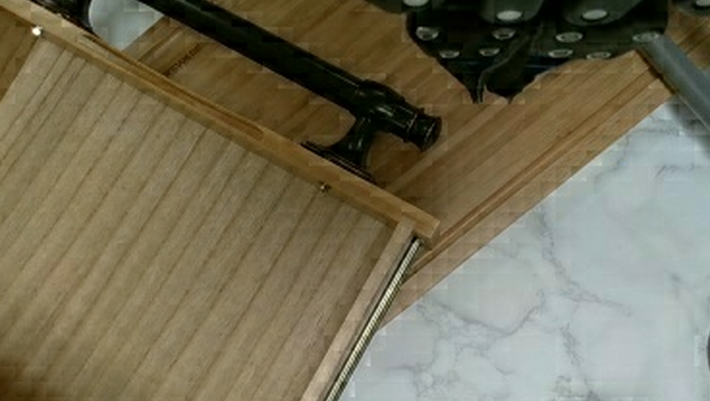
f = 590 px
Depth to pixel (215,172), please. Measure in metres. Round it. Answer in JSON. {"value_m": 0.45}
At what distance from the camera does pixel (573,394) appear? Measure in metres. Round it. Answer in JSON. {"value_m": 0.41}
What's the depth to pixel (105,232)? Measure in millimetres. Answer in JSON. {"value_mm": 451}
